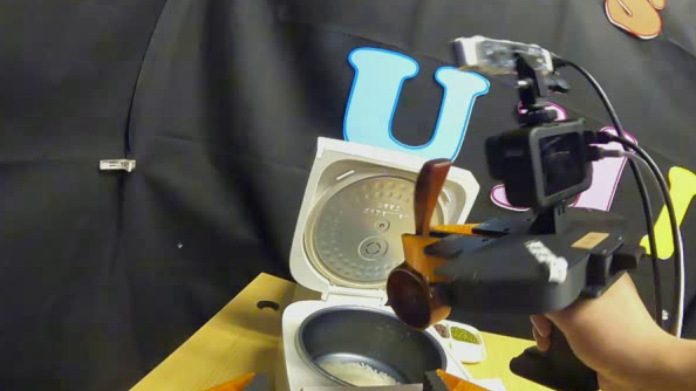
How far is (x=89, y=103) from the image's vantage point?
26.43 inches

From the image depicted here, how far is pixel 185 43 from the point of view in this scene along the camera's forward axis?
0.81 meters

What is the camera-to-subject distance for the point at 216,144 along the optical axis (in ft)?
2.83

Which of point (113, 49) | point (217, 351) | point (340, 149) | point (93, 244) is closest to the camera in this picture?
point (340, 149)

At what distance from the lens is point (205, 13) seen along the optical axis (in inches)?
31.56

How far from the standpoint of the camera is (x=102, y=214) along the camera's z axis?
0.79 meters

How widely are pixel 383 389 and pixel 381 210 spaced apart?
26.6 centimetres

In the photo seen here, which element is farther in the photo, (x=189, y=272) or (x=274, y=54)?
(x=189, y=272)

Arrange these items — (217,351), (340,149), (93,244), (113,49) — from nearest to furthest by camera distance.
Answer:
(340,149), (217,351), (113,49), (93,244)

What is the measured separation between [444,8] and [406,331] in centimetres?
79.6

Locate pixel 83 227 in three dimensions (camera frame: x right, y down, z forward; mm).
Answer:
(-634, 81, 736)

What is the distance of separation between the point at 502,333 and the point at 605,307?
840 mm

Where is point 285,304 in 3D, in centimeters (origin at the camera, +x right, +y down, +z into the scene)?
(-13.8, 27.3, 78.3)

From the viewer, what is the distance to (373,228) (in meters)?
0.52

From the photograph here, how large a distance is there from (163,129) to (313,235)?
59.4cm

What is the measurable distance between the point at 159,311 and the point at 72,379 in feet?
1.22

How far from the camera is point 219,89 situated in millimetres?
838

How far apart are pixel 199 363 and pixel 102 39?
0.78 metres

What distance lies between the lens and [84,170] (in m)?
0.71

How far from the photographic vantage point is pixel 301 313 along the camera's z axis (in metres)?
0.49

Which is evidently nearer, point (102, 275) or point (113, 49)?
point (113, 49)

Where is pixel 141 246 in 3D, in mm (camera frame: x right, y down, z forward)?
(-550, 150, 882)

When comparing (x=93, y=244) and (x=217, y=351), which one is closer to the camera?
(x=217, y=351)
